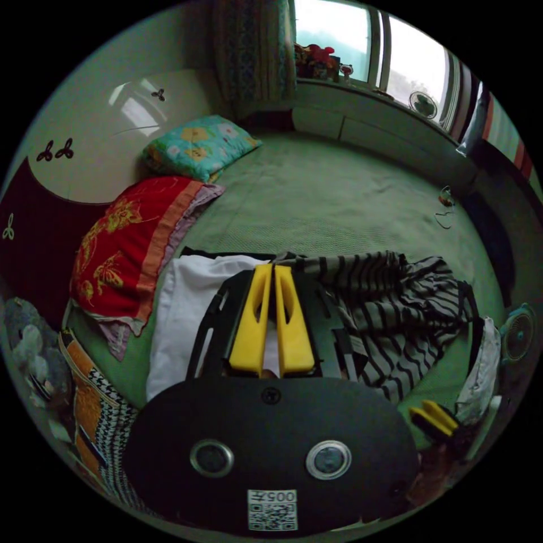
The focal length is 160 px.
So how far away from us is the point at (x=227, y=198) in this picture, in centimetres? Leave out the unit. 51.3
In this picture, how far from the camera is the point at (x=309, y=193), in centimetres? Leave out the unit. 51.9
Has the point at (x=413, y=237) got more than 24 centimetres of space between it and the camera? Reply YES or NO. YES
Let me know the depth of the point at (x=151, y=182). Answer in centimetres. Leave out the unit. 41.2
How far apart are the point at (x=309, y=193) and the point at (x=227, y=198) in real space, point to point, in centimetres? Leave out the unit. 29.1
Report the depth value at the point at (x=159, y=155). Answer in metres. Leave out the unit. 0.418
